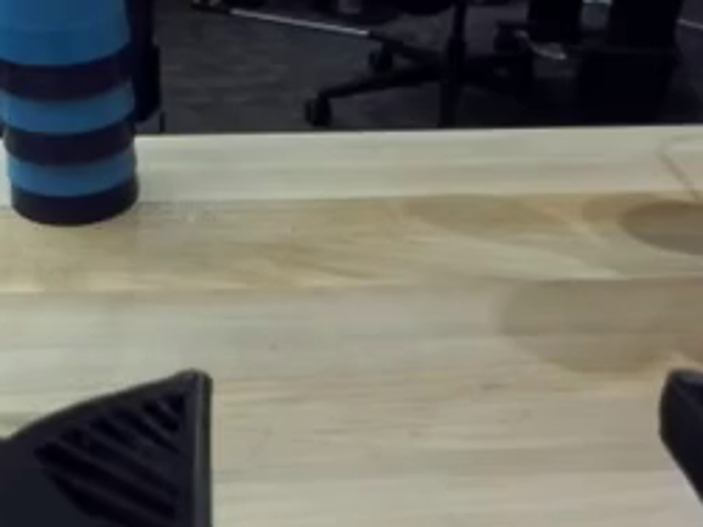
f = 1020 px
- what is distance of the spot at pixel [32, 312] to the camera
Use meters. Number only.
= 0.492
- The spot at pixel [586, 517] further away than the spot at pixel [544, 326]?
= No
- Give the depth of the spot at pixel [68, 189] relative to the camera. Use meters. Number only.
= 0.552
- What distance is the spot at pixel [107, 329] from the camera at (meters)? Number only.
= 0.485
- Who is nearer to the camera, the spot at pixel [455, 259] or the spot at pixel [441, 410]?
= spot at pixel [441, 410]
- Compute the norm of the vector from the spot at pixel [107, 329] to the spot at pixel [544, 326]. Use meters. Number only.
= 0.212
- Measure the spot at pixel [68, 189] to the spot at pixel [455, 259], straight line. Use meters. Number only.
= 0.214
